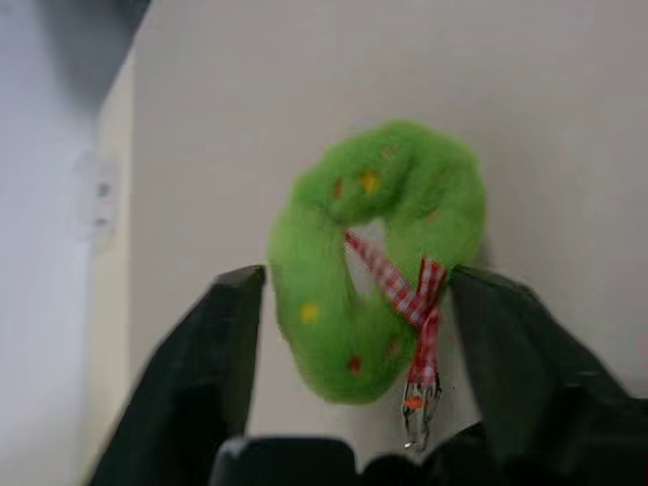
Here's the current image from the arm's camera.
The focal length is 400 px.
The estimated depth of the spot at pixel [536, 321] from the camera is 7 centimetres.
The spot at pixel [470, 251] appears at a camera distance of 11 centimetres.
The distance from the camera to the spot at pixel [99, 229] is 57 centimetres.
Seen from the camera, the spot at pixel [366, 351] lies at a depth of 10 centimetres.
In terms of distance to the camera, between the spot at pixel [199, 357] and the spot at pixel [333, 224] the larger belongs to the spot at pixel [333, 224].
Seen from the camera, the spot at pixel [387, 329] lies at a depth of 10 centimetres.
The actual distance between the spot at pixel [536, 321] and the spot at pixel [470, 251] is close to 4 centimetres.
